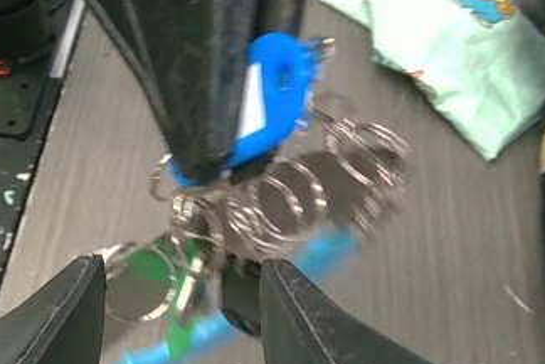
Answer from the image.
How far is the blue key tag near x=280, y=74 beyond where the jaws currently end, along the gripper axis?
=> 14 millimeters
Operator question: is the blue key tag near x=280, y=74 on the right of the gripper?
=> yes
